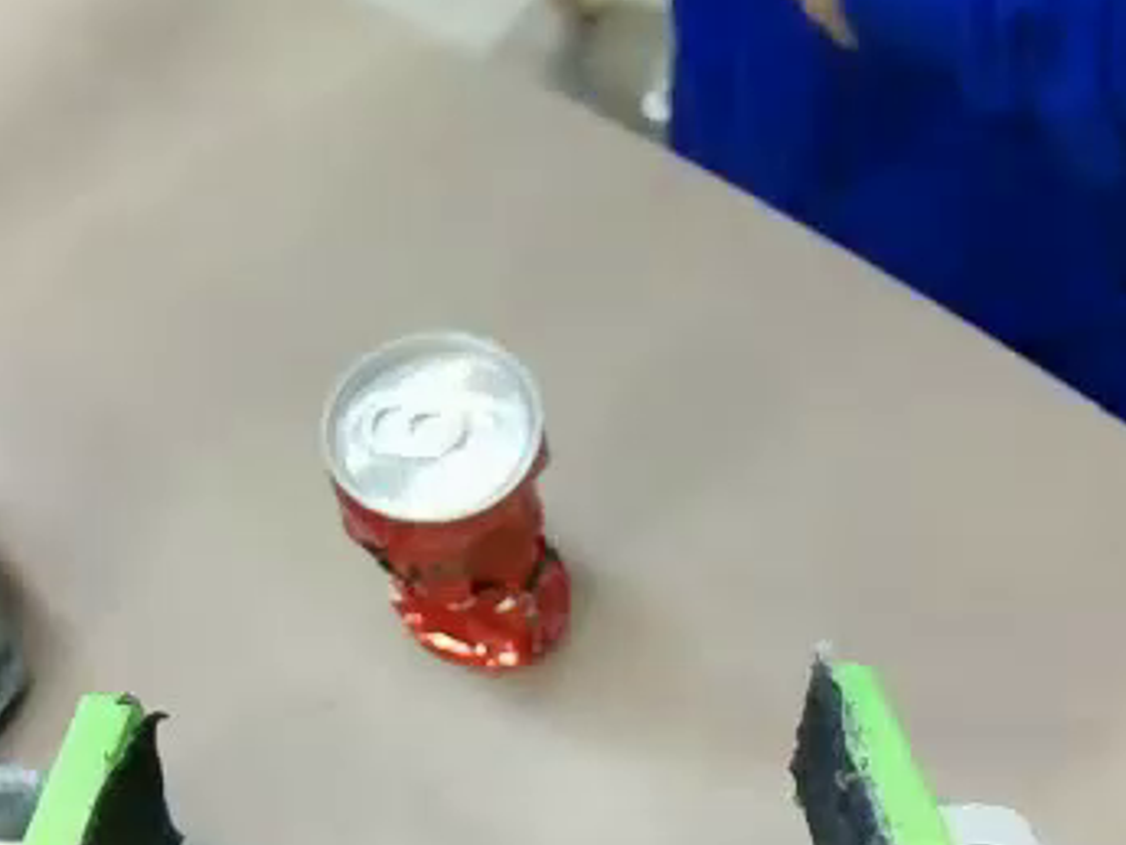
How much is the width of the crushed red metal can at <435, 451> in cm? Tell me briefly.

The crushed red metal can at <435, 451>: about 4.6 cm.

